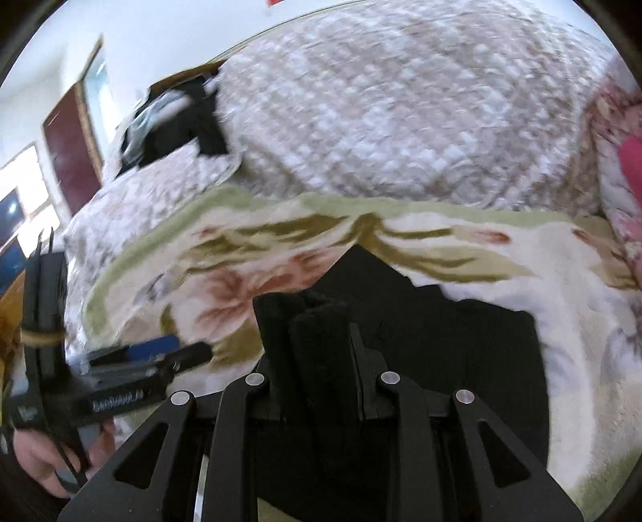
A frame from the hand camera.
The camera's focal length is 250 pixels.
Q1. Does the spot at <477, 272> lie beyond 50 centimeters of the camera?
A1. no

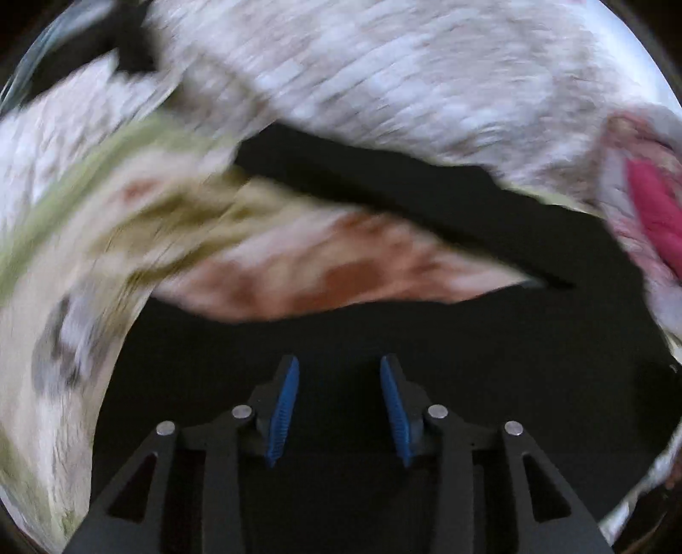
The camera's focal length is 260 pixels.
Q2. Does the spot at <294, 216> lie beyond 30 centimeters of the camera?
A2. no

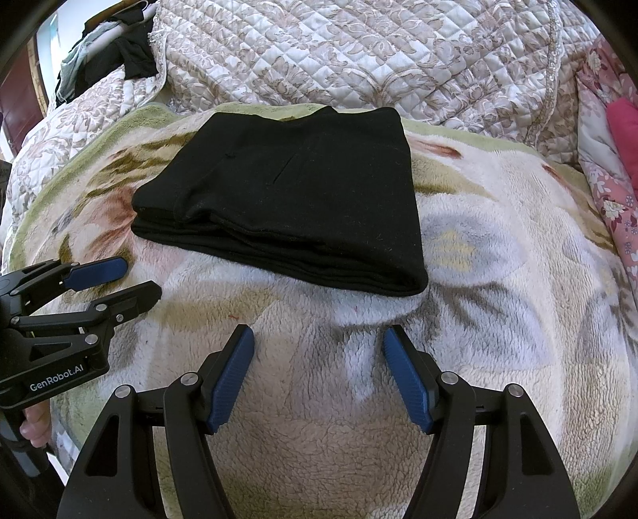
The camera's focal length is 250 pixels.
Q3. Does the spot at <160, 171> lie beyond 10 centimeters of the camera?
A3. yes

